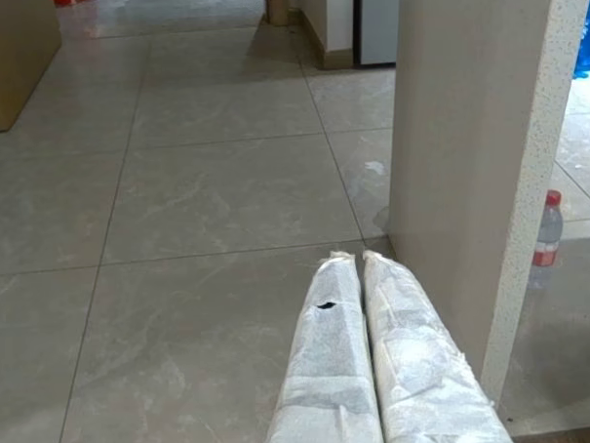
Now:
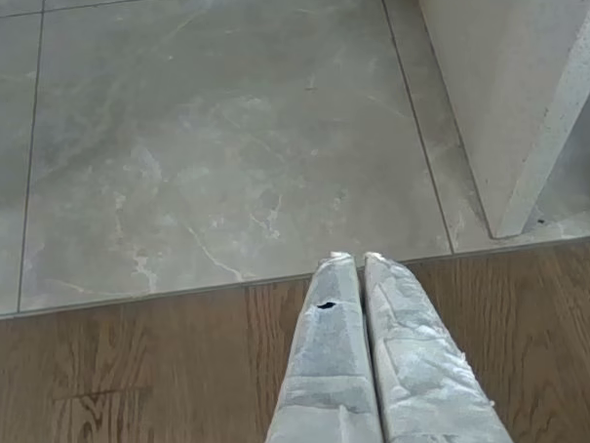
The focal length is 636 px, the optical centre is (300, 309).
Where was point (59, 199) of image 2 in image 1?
[96, 401]
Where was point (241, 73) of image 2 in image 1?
[255, 309]
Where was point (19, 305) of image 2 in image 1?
out of view
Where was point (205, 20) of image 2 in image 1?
[228, 272]
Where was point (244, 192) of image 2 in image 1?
[254, 397]
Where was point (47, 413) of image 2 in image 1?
out of view
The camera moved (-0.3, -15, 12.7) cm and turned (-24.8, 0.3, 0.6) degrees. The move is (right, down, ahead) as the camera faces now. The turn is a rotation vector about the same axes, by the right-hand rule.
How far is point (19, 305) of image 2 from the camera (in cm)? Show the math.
Same point in image 1: out of view, so can't triangulate
Depth by eye ≈ 87.2 cm
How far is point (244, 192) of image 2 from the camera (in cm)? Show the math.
Same point in image 1: (254, 397)
Lens distortion: small
Corrected for the turn = (254, 397) rotated by (24.8, -0.3, -0.6) degrees = (248, 116)
Shift in y = 116 − 192 = -76 px
Pixels from centre = 116 − 309 = -193 px
Depth = (focal length × move down − pixels from centre × move ahead) / shift = (636 × (-15) − (-193) × 12.7) / (-76) = (-9540 − (-2451.1)) / (-76) = -7088.9 / (-76) = 93.3 cm
